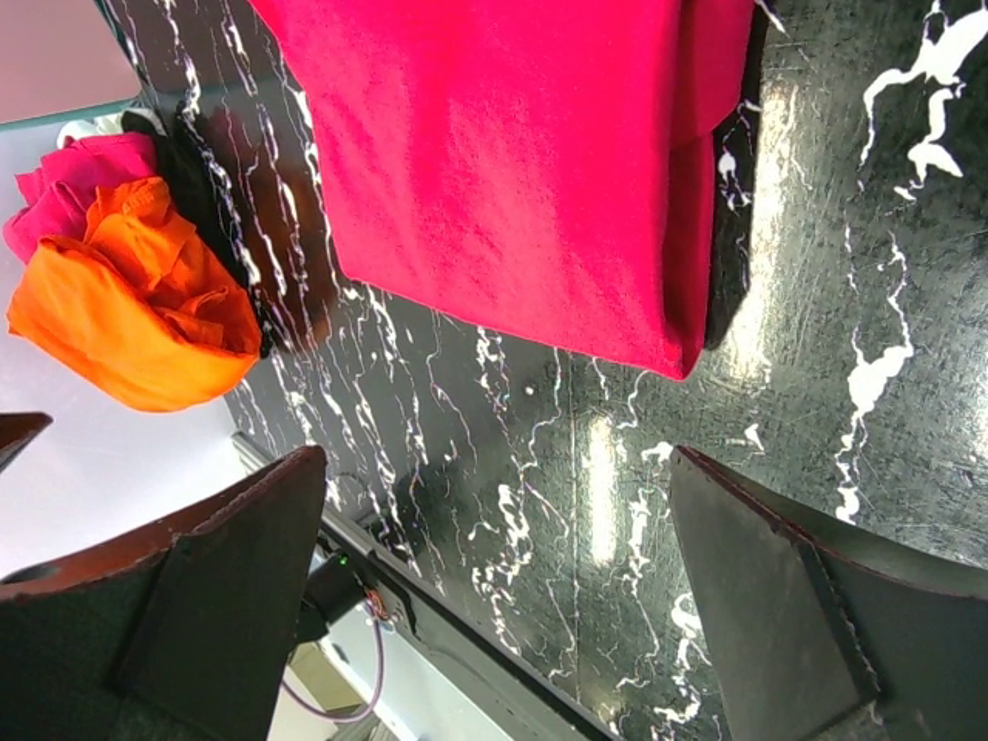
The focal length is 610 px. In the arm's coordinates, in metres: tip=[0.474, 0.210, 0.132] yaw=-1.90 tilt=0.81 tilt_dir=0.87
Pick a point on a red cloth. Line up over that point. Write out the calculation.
Red cloth: at (516, 150)
Going straight down, the gripper lands at: (724, 294)
Offset right in the image ~ -0.068 m
Offset up in the image ~ 0.047 m
Image right, in the arm's axes = (cos(yaw), sin(yaw)) = (cos(-1.90), sin(-1.90)) = (-0.323, -0.946)
Image up, in the arm's axes = (-sin(yaw), cos(yaw)) = (0.946, -0.323)
Move = offset right * image right + offset up * image up = -0.068 * (-0.323, -0.946) + 0.047 * (0.946, -0.323) = (0.066, 0.049) m
Goal = tip + move = (0.474, 0.210) + (0.066, 0.049) = (0.540, 0.259) m
Length of the move = sqrt(0.066**2 + 0.049**2) = 0.082 m
Lined up before moving (within 0.02 m)? 0.082 >= 0.02, so no
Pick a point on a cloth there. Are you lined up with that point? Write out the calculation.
Cloth there: at (131, 304)
Going straight down, the gripper lands at: (724, 294)
Offset right in the image ~ -0.428 m
Offset up in the image ~ -0.121 m
Image right, in the arm's axes = (cos(yaw), sin(yaw)) = (cos(-1.90), sin(-1.90)) = (-0.323, -0.946)
Image up, in the arm's axes = (-sin(yaw), cos(yaw)) = (0.946, -0.323)
Move = offset right * image right + offset up * image up = -0.428 * (-0.323, -0.946) + (-0.121) * (0.946, -0.323) = (0.024, 0.444) m
Goal = tip + move = (0.474, 0.210) + (0.024, 0.444) = (0.498, 0.654) m
Length of the move = sqrt(0.024**2 + 0.444**2) = 0.445 m
Lined up (within 0.02 m)? 0.445 >= 0.02, so no
